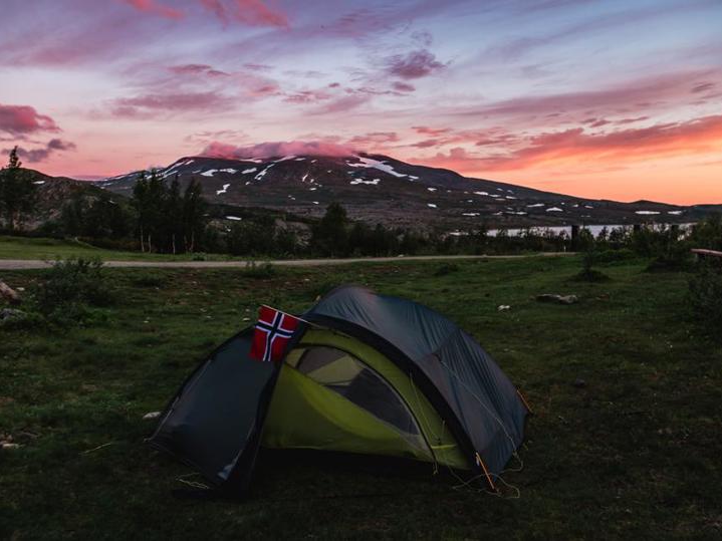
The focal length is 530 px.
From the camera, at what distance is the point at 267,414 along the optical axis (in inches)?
270

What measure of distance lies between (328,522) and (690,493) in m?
4.06

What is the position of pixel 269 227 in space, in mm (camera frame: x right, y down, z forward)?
(-11072, -5220, 63908)

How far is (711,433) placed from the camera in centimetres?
724

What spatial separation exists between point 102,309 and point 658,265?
19488 mm

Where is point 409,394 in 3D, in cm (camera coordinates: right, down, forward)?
(64, 164, 698)

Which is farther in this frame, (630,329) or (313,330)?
(630,329)

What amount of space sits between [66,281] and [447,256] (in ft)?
82.8

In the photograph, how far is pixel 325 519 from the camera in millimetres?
5606

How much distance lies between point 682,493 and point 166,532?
5614mm

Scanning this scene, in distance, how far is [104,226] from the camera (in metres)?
66.5

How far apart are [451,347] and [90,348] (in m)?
7.87

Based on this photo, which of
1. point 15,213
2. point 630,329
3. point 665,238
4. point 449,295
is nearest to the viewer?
point 630,329

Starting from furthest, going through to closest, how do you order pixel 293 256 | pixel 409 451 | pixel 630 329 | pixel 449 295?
pixel 293 256 → pixel 449 295 → pixel 630 329 → pixel 409 451

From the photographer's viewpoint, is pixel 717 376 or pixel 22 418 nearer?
pixel 22 418

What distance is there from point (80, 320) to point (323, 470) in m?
9.08

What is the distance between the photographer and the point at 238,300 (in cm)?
1846

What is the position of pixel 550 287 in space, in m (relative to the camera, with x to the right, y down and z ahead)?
(6.77, 0.61, 18.90)

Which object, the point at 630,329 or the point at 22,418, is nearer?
the point at 22,418

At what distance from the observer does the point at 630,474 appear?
644 centimetres

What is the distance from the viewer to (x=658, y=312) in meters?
13.7

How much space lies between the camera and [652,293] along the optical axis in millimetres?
16155

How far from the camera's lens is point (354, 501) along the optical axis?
6.02 m
